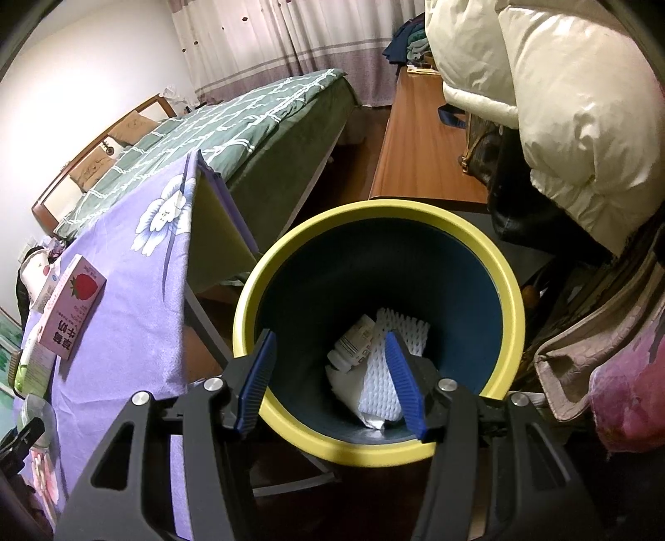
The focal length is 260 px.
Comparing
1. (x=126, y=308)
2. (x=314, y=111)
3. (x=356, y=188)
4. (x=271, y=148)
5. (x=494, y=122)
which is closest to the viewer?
(x=494, y=122)

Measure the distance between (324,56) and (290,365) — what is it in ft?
9.132

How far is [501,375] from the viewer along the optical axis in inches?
4.96

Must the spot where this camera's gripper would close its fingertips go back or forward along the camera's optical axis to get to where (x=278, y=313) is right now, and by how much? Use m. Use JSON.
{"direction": "forward", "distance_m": 0.114}

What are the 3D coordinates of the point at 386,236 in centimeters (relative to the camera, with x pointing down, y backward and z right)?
(-3.7, -25.9, 5.9)

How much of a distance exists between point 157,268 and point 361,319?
10.44 inches

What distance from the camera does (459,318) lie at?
24.7cm

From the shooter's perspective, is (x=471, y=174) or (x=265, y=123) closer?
(x=471, y=174)

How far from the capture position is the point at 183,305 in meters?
0.162

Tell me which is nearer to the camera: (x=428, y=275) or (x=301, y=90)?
(x=428, y=275)

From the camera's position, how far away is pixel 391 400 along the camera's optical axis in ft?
0.958

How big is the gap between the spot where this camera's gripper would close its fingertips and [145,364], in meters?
0.132

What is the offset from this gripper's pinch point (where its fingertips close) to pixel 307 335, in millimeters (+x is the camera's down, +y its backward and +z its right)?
(38, -167, -27)

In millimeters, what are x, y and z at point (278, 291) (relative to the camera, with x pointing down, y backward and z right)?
(19, -243, -49)

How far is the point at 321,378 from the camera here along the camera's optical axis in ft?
1.051

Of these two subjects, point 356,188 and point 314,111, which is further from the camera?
point 356,188

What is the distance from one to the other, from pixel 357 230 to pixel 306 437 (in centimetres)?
19.6

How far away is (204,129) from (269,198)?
0.879 m

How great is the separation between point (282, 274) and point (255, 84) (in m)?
3.070

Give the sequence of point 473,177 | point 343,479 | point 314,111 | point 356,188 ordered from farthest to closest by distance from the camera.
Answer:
point 356,188, point 314,111, point 343,479, point 473,177

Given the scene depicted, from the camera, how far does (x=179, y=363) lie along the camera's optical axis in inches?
5.16

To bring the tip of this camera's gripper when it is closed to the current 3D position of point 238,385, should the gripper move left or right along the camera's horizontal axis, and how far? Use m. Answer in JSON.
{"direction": "left", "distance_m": 0.031}

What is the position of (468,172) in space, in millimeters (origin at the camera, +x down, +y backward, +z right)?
(-200, -428, 277)

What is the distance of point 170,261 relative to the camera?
196 millimetres

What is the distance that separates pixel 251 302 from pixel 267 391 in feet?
0.256

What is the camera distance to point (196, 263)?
535mm

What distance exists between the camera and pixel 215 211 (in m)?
0.447
